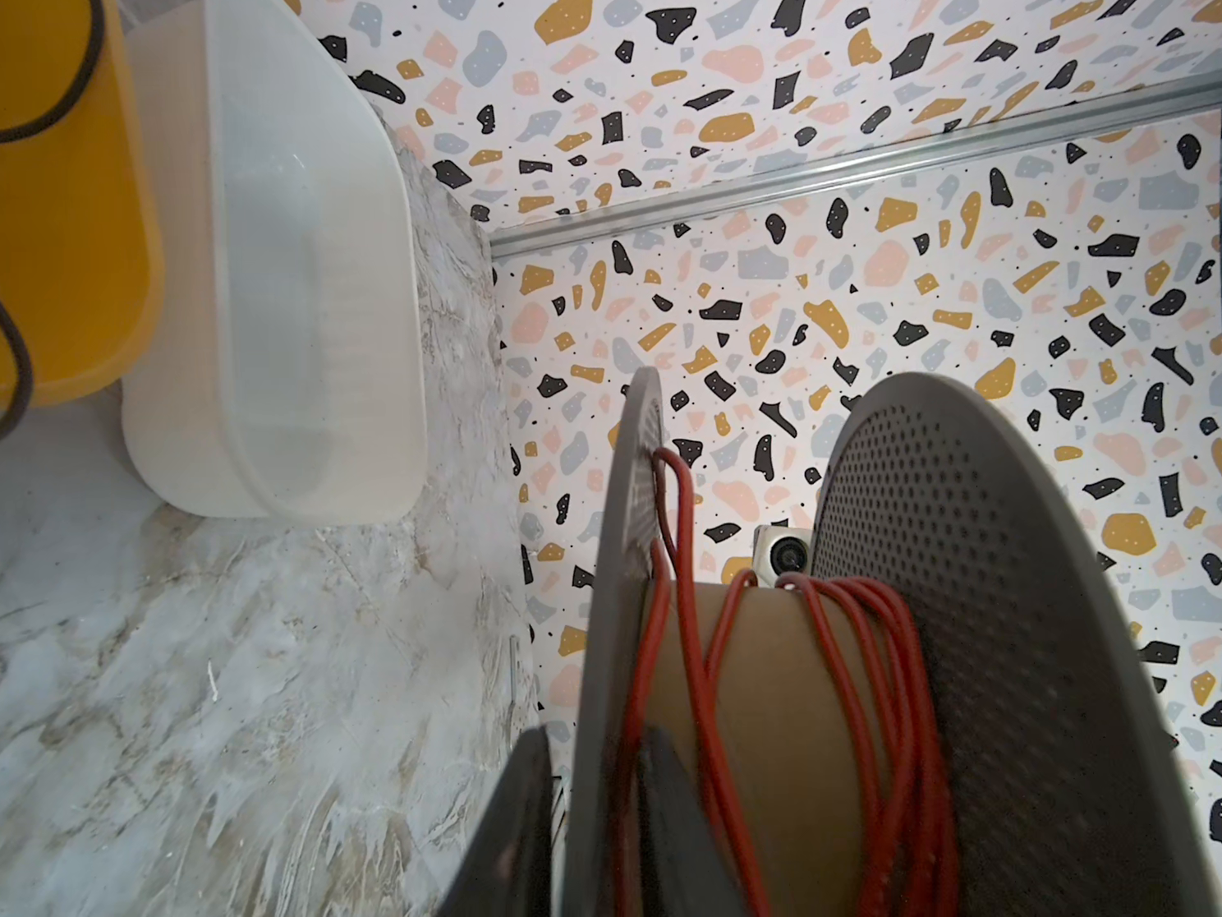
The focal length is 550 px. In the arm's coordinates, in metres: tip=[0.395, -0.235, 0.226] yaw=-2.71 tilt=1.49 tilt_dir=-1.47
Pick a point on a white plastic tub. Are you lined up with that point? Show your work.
White plastic tub: at (273, 391)
Going straight down, the gripper lands at: (595, 772)
Offset right in the image ≈ 0.063 m, ignoring height (the point only appears left of the landing spot because of the viewpoint)
Offset up in the image ≈ 0.223 m
Image right, in the arm's axes = (cos(yaw), sin(yaw)) = (cos(-2.71), sin(-2.71)) = (-0.908, -0.418)
Image up, in the arm's axes = (-sin(yaw), cos(yaw)) = (0.418, -0.908)
Move = offset right × image right + offset up × image up = 0.063 × (-0.908, -0.418) + 0.223 × (0.418, -0.908) = (0.036, -0.229) m
Goal = tip + move = (0.395, -0.235) + (0.036, -0.229) = (0.431, -0.464) m
Length of the move = √(0.036² + (-0.229)²) = 0.232 m
Lined up (within 0.02 m)? 0.232 ≥ 0.02, so no
